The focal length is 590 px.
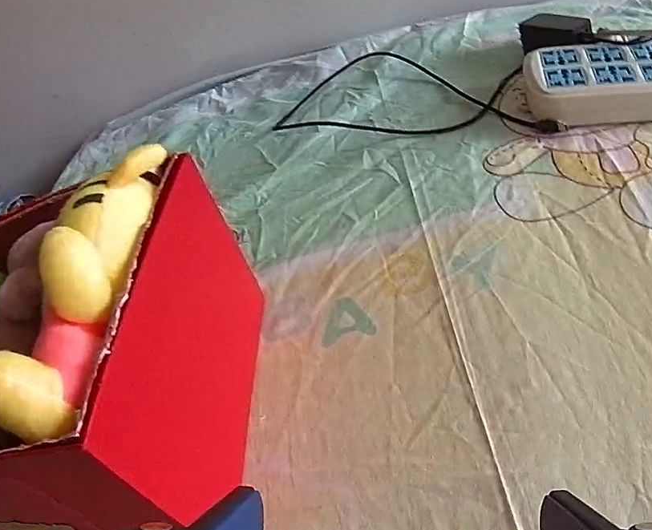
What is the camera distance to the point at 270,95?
2.203 feet

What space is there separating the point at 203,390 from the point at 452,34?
491 mm

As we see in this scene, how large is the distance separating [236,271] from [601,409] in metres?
0.24

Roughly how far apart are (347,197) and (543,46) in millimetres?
258

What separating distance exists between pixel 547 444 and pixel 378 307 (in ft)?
0.48

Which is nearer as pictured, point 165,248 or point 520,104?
point 165,248

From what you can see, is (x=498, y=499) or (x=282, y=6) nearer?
(x=498, y=499)

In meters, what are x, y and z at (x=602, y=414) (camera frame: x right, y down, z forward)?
(0.144, 0.076, 0.282)

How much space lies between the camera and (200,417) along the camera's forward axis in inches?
11.75

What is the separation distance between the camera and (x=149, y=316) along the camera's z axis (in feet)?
0.90

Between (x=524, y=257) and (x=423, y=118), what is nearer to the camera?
(x=524, y=257)

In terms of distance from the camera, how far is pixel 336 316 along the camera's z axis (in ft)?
1.29

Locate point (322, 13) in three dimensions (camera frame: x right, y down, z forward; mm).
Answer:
(-11, -308, 686)

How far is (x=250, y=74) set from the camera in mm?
714

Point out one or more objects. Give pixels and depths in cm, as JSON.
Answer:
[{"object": "power strip", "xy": [626, 79], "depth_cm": 43.6}]

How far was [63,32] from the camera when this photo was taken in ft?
2.30

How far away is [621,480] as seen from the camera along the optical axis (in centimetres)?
25.3

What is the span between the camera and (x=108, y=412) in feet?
0.75
